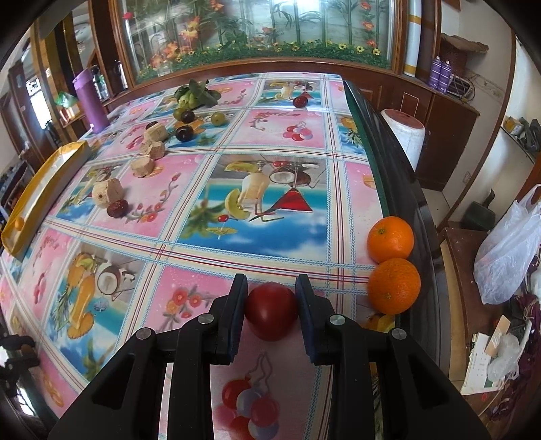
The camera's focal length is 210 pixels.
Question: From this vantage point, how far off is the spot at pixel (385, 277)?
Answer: Around 104mm.

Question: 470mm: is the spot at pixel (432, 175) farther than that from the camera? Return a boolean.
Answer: True

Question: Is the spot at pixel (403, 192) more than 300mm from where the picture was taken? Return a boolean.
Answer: False

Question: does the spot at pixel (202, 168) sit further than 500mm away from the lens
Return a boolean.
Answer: False

